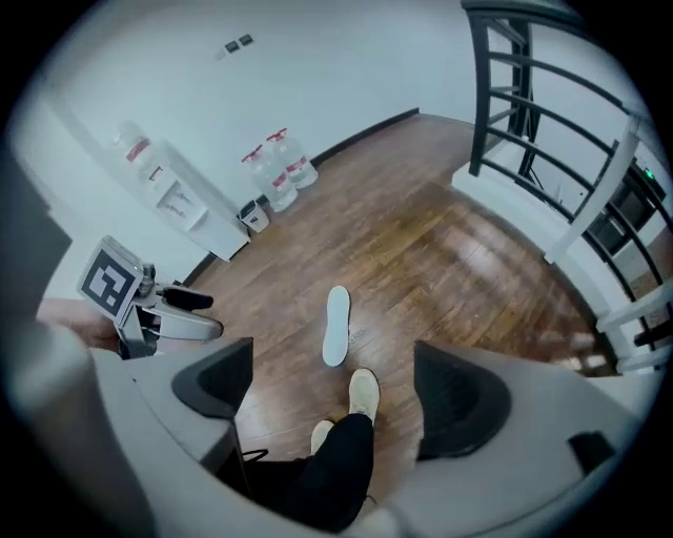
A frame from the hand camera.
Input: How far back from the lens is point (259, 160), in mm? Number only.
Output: 1038
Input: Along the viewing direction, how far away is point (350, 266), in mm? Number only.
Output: 836
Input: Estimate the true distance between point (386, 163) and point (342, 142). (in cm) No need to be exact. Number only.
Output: 69
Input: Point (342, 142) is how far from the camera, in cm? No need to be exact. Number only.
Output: 149
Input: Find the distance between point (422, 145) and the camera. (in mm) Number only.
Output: 1150
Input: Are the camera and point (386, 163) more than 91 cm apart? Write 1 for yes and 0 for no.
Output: 1
